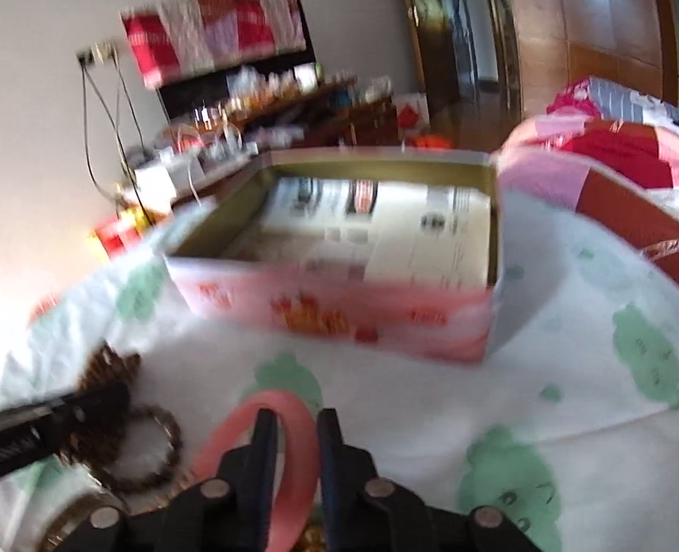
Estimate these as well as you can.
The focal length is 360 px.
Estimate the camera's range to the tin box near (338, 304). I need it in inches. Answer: About 7.0 in.
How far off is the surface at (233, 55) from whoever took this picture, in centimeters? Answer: It's about 132.9 cm away.
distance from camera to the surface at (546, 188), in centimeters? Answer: I'd say 41.6 cm.
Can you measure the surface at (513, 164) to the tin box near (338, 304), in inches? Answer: My estimate is 18.7 in.
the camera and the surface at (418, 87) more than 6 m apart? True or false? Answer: False.
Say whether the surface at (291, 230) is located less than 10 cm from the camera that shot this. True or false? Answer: False.
